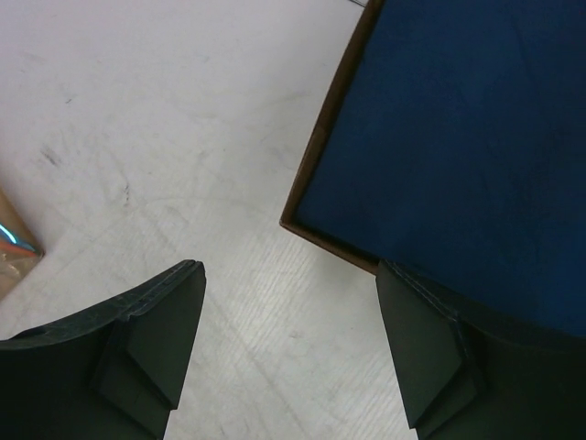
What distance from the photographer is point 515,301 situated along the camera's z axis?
0.656 feet

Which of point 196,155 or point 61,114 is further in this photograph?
point 61,114

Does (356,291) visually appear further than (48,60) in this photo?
No

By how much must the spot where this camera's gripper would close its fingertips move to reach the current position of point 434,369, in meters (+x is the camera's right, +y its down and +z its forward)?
(0.040, 0.021, -0.056)

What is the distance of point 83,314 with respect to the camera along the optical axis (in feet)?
0.288

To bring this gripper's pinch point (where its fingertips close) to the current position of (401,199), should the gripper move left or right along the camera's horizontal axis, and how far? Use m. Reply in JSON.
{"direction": "right", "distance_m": 0.068}

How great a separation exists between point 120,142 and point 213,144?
8.8 centimetres

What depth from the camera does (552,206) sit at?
0.656ft

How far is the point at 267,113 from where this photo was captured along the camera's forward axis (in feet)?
0.923

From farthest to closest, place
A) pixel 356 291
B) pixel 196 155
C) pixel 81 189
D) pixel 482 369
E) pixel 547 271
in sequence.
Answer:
pixel 81 189 → pixel 196 155 → pixel 356 291 → pixel 547 271 → pixel 482 369

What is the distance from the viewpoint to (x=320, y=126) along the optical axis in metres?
0.215

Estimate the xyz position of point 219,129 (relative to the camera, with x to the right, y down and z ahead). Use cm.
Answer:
(-5.8, -7.2, 29.1)

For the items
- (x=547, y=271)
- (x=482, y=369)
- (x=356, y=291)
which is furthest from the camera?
(x=356, y=291)

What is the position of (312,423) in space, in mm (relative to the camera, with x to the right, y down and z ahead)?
(16, 156, 273)

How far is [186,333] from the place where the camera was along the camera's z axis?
128 millimetres

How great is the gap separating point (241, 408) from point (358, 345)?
0.357ft

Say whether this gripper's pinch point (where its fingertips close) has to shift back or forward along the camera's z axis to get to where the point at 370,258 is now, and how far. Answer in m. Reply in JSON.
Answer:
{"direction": "forward", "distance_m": 0.063}

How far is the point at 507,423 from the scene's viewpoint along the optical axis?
0.066 m

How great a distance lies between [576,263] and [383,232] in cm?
10.6

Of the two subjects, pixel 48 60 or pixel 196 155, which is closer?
pixel 196 155

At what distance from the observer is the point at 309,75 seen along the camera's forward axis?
274 millimetres

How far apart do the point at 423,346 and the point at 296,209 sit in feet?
0.424

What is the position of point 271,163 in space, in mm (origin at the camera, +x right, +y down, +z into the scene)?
(-15, -43, 281)

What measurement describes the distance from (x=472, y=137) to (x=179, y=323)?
18.7cm

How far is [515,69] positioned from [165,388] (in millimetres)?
236

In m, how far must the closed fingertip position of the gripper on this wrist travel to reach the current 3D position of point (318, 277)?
0.128

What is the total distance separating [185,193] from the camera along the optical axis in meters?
0.297
